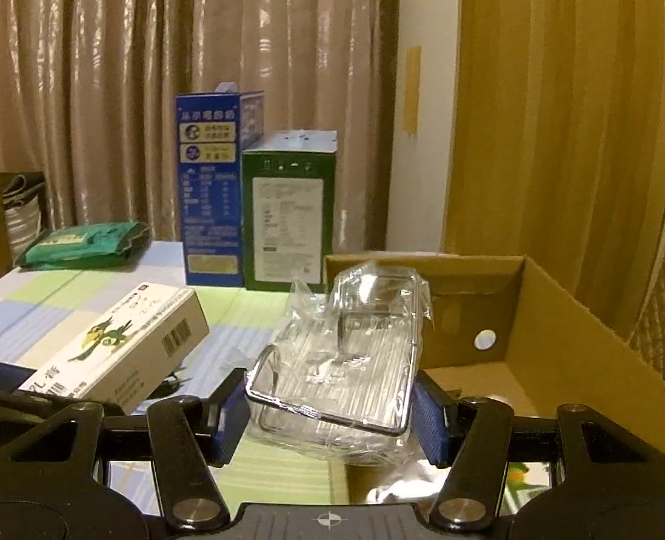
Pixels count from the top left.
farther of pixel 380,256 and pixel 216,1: pixel 216,1
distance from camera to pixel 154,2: 1293 mm
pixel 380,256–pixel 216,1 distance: 1377 mm
